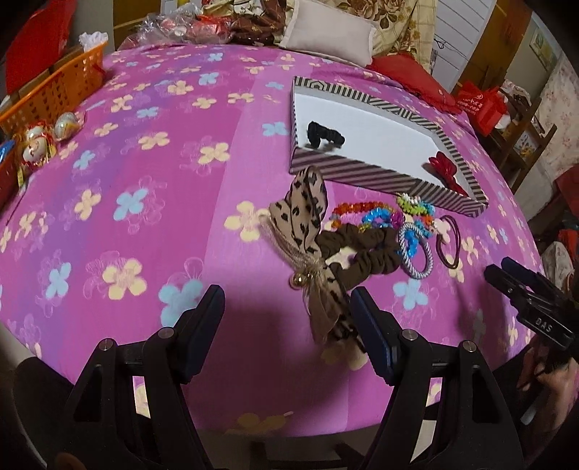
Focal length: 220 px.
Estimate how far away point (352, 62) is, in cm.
69.9
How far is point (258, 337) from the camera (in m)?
0.146
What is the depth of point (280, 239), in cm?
17.5
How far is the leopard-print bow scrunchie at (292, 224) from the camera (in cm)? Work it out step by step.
Actual span ≈ 12.1 cm
Edge pixels: (290, 187), (318, 343)
Span in pixels = sqrt((318 - 290)^2 + (343 - 187)^2) = 158 px
Distance from the camera = focal length * actual span / span in pixels = 220 * 12.1 / 158 = 16.8 cm
